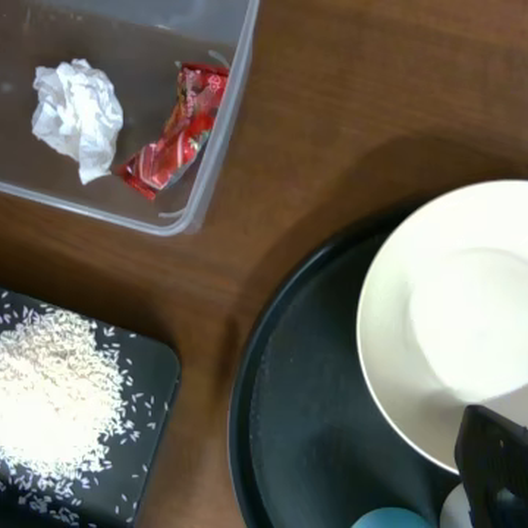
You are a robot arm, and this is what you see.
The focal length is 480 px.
1. For alignment with the shallow black tray at <327, 467>, how should the TCP move sideways and vertically in the tool frame, in cm?
right: 7.6, then down: 23.1
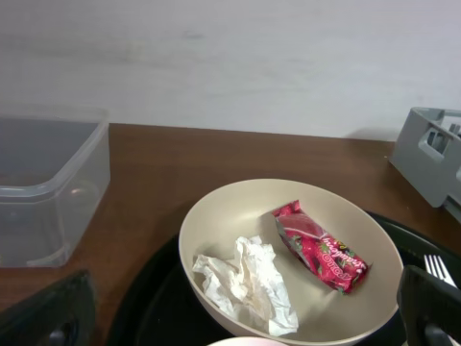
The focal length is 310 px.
2. For alignment with the shallow black tray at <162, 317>, how should the TCP move sideways and vertically in the tool frame, in cm?
left: 7.2, then down: 14.8
